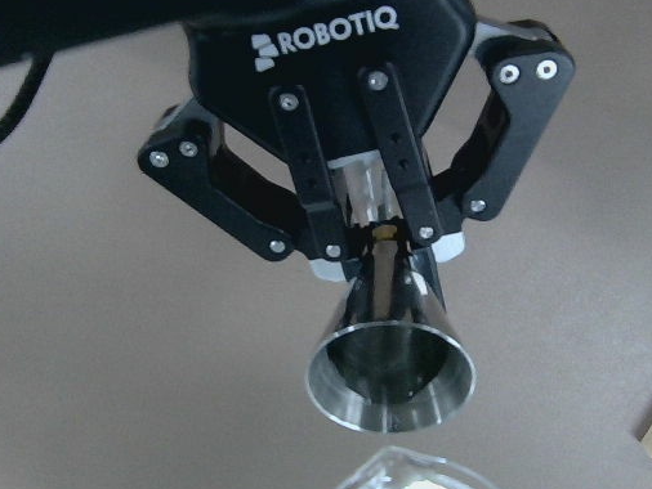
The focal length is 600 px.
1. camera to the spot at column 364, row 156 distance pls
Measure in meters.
0.177 m.
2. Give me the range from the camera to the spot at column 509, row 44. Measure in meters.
0.157 m.
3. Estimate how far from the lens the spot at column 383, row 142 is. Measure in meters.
0.166 m.
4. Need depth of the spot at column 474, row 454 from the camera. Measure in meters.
0.452 m.
